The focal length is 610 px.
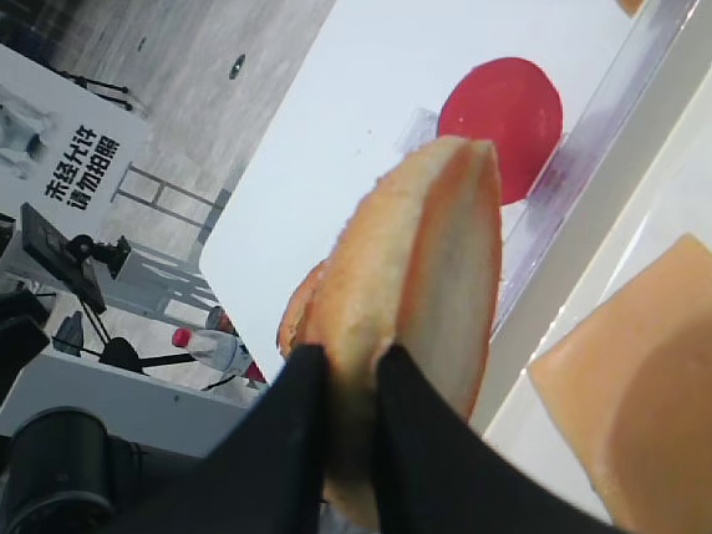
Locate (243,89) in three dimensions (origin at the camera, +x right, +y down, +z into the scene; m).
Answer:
(-0.631, -0.998, 3.396)

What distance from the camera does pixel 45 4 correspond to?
6.076 metres

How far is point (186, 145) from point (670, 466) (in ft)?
12.613

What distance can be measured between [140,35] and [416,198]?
6.327 m

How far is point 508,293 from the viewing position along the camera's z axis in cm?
33.2

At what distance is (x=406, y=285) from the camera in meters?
0.115

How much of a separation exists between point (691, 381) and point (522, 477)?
0.537 ft

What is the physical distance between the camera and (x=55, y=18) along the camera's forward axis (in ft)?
20.142

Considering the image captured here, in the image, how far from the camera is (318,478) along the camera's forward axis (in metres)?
0.098

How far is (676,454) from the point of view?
20.3cm

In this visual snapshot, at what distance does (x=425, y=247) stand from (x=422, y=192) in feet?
0.037

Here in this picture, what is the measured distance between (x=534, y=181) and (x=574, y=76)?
8.5 centimetres

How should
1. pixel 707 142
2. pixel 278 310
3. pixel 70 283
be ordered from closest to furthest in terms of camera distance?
pixel 707 142, pixel 278 310, pixel 70 283

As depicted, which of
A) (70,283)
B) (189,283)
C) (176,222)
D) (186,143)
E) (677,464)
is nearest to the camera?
(677,464)

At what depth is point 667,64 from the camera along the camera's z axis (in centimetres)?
29.9

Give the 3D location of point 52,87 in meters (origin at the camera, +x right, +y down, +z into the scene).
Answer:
(-1.191, -0.705, 2.388)

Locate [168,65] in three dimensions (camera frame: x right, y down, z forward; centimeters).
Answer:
(-147.3, -158.6, 477.0)

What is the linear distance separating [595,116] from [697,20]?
2.45 inches

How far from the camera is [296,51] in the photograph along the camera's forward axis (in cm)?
301.6

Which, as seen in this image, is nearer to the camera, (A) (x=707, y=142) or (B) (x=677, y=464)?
(B) (x=677, y=464)

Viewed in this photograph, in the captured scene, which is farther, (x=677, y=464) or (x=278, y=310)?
(x=278, y=310)

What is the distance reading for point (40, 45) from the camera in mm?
6090
